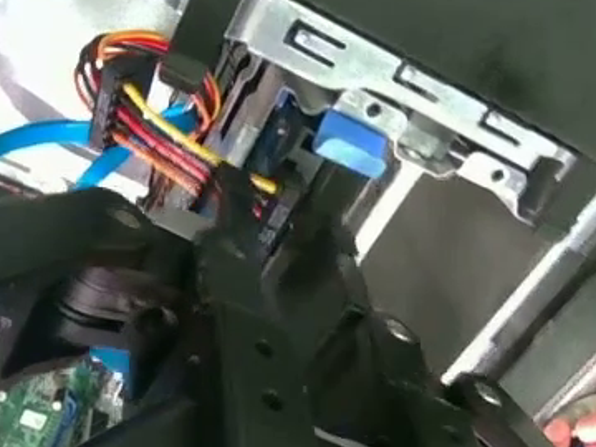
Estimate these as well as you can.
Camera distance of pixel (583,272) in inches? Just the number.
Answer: 6.5
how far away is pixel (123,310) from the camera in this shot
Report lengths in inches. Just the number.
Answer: 4.2
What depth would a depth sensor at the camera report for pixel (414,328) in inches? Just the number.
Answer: 9.7
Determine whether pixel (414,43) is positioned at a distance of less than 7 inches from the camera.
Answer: yes
